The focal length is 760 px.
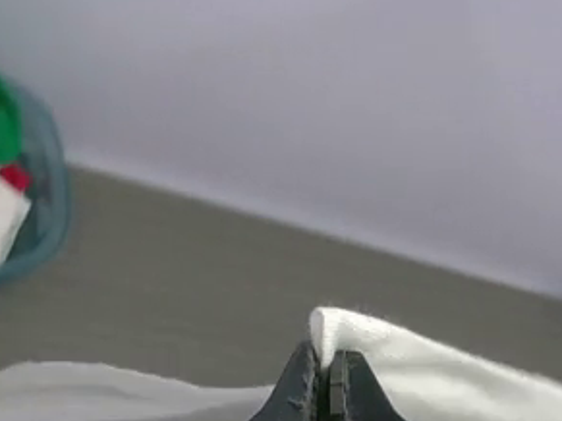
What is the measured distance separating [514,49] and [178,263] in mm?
436

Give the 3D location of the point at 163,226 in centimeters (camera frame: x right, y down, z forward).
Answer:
(-13.3, 2.0, 87.9)

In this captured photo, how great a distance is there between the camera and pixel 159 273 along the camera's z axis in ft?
2.732

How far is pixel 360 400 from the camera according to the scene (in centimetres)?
10.8

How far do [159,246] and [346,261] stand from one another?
9.90 inches

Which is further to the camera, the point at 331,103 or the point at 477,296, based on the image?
the point at 477,296

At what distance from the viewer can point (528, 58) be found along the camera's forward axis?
0.825 m

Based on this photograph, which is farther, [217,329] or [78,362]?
[217,329]

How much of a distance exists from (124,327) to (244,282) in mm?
162

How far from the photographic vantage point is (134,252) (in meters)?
0.836

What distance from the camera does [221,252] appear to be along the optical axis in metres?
0.892

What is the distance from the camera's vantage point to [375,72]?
827mm

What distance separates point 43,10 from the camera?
754 millimetres

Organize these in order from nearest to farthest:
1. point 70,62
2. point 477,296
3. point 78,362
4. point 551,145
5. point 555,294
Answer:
1. point 78,362
2. point 70,62
3. point 551,145
4. point 477,296
5. point 555,294

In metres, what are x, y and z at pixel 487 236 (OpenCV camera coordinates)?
(0.290, 0.037, 1.046)

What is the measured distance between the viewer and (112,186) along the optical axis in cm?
88.6

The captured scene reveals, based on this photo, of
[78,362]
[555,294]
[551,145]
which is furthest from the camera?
[555,294]

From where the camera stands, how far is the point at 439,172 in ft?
3.103

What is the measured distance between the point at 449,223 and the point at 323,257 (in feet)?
0.616

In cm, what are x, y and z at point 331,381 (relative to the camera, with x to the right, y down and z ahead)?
(0.9, 2.9, 12.7)

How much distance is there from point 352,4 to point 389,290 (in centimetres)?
38.0

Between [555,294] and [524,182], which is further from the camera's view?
[555,294]

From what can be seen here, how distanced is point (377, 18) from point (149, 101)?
25.8cm
